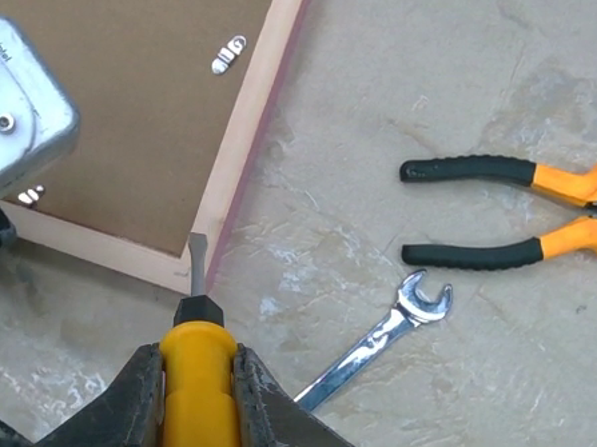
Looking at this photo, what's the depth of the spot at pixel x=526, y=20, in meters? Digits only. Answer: 0.317
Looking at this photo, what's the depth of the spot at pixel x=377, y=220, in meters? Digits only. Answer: 0.297
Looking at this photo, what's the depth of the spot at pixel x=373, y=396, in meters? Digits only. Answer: 0.279
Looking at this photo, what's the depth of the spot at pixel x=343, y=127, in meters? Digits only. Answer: 0.308
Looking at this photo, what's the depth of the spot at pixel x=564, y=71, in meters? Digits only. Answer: 0.311
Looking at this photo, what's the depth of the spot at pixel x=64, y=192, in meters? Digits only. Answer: 0.303
